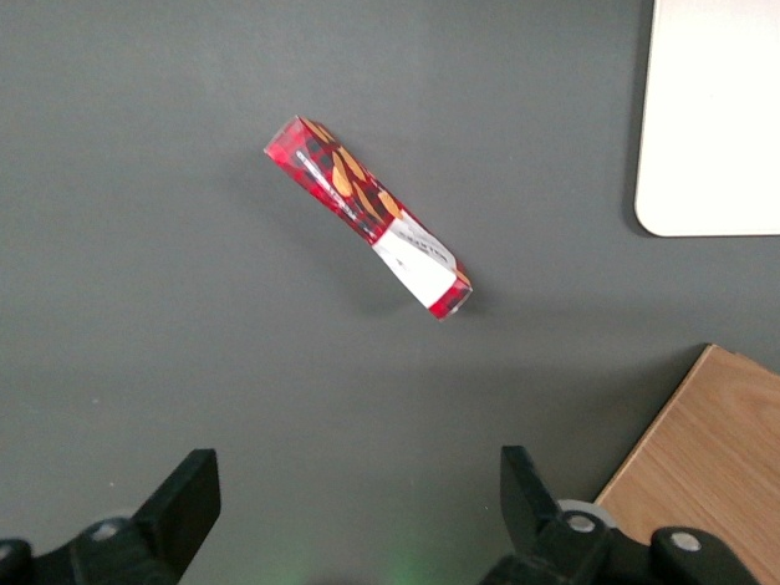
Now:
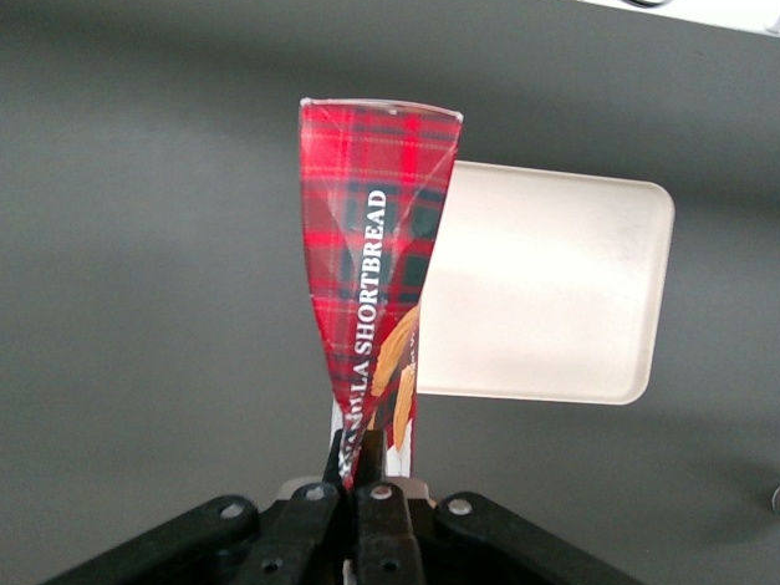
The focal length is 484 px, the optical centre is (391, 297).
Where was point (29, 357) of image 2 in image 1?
[312, 232]
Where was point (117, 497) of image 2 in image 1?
[406, 371]
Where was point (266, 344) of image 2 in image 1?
[558, 195]
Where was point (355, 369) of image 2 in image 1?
moved
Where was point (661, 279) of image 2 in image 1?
out of view
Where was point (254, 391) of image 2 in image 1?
[545, 249]
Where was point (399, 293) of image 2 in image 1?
moved
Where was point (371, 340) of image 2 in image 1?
moved
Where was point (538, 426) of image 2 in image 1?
out of view
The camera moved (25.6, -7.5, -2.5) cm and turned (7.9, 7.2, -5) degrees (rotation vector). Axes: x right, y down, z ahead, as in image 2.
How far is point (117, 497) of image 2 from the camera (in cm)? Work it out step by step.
Match in image 1: (406, 371)
Lens distortion: small
Without the rotation = (406, 371) rotated by (-7.9, -7.2, 5) degrees = (335, 440)
Disparity in x = 335 - 117 = 218 px
Pixels from centre = 335 - 391 = -56 px
Depth = (focal length · move right - pixels from centre · move ahead) / disparity = (484 · 25.6 - (-56) · (-2.5)) / 218 = (12390.4 - 140) / 218 = 12250.4 / 218 = 56.2 cm
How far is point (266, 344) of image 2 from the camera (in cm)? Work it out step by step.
Match in image 1: (558, 195)
Lens distortion: small
Without the rotation = (558, 195) rotated by (-7.9, -7.2, 5) degrees = (495, 277)
Disparity in x = 495 - 266 = 229 px
Pixels from centre = 495 - 391 = 104 px
Depth = (focal length · move right - pixels from centre · move ahead) / disparity = (484 · 25.6 - 104 · (-2.5)) / 229 = (12390.4 - (-260)) / 229 = 12650.4 / 229 = 55.2 cm
